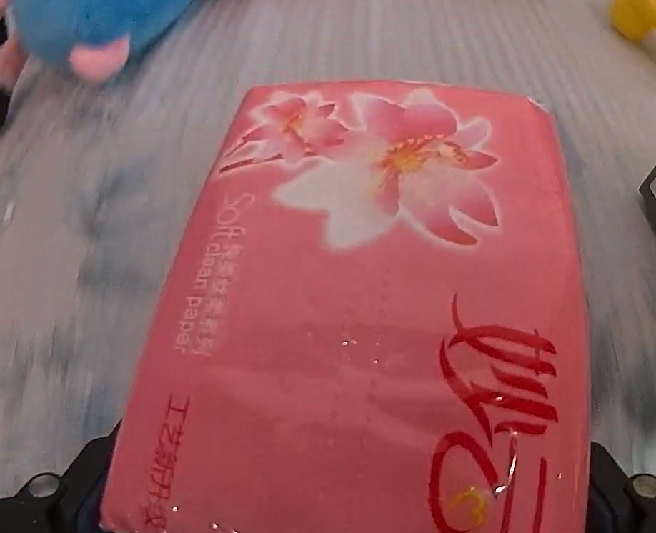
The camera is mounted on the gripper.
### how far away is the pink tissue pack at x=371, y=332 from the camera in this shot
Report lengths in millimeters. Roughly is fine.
Approximately 75 mm.

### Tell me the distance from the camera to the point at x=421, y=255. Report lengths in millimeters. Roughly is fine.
Approximately 81 mm.

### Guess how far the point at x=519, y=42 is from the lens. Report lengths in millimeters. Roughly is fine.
Approximately 195 mm.

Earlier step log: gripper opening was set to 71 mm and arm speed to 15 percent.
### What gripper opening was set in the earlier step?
71 mm

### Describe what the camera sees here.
A pink plastic-wrapped pack with flowers, red lettering and the words "Soft clean paper" fills the middle of the view, between black gripper parts at the bottom edge. Behind it is a pale grey-blue surface with faint stripes. A blue plush-looking object with a pink part is at the top left, and a small yellow object is at the top right.

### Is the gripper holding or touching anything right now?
It appears to be holding a pink plastic-wrapped pack between its black jaws.

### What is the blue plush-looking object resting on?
It is on the pale grey-blue striped surface.

